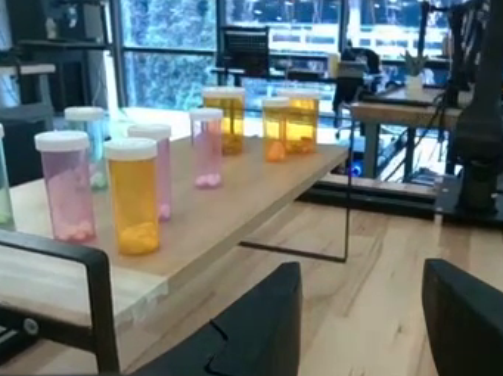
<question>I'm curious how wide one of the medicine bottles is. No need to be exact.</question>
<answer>1 inch</answer>
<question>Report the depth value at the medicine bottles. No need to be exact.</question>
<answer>10 inches</answer>
